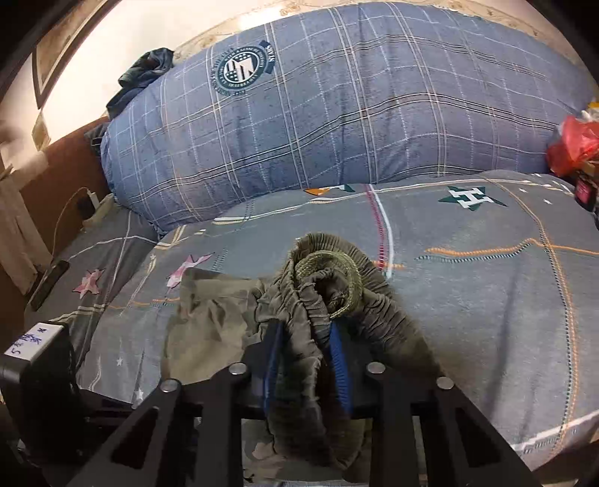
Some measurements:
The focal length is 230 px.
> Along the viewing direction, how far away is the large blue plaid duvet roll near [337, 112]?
~41.1 cm
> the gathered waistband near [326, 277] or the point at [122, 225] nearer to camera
the gathered waistband near [326, 277]
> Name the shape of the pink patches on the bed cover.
Five-pointed stars
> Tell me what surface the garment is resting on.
It is on a bed covered with a grey-blue, denim-look sheet.
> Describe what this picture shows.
A black two-fingered gripper is at a bunched olive-green garment with a gathered waistband on a bed, with a large blue plaid bundle behind it.
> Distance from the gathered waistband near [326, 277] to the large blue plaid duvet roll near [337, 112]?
~42.9 cm
